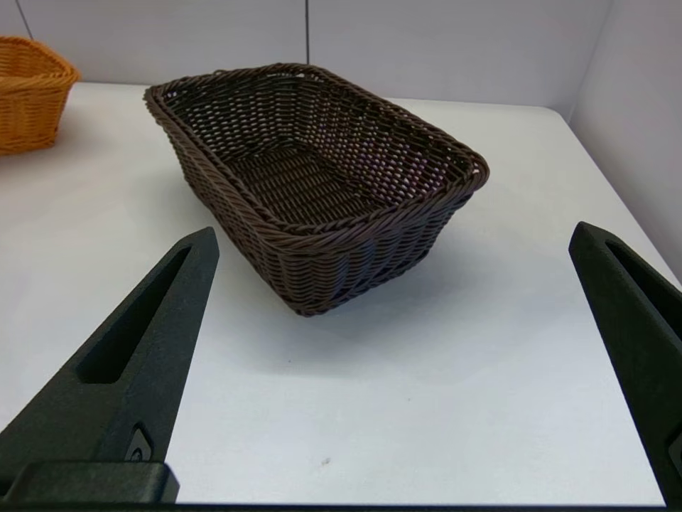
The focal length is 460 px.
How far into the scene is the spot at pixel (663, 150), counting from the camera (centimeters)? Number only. 47.7
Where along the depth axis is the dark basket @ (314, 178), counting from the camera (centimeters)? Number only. 48.9
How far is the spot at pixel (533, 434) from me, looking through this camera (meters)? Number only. 0.274
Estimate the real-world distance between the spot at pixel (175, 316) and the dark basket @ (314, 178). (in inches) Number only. 15.9
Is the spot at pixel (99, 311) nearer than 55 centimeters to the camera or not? Yes
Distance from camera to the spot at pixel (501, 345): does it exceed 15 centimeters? Yes
